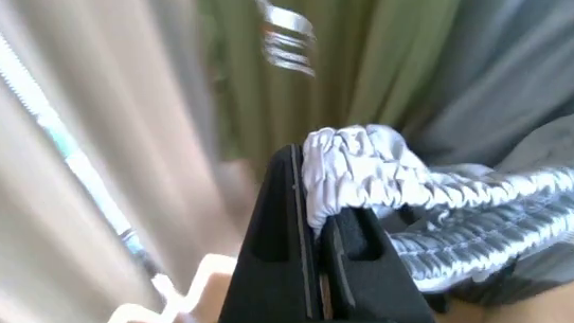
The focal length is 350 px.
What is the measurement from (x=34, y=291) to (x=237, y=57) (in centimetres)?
63.3

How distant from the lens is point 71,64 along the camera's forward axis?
0.479 meters

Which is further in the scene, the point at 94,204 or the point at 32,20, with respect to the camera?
the point at 94,204

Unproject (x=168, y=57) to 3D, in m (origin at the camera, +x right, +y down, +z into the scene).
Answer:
(-0.193, -0.169, 0.563)

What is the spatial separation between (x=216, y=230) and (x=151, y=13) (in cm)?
54.6

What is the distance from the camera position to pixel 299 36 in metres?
0.389

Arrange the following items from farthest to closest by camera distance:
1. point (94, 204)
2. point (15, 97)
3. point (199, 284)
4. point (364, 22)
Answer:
point (199, 284) > point (94, 204) > point (15, 97) > point (364, 22)

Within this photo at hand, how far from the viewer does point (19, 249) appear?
0.612 meters

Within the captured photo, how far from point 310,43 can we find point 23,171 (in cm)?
49.8

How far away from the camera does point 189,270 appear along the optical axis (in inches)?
36.08

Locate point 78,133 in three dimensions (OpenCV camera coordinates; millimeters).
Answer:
(-326, -43, 532)

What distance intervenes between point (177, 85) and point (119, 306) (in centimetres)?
64.4

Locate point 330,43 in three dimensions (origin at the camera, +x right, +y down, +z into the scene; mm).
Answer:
(48, -130, 386)

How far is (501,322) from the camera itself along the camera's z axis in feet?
2.603

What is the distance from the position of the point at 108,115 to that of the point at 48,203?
0.686 feet

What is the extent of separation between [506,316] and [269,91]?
30.97 inches

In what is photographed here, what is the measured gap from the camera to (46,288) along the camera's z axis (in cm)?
68.7

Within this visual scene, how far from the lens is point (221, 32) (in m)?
0.414

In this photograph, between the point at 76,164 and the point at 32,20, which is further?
the point at 76,164

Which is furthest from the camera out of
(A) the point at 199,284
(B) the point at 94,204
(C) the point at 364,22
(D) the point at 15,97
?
(A) the point at 199,284

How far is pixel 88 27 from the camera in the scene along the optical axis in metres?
0.474

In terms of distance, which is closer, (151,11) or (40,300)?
(151,11)

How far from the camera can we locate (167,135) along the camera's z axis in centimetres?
64.4
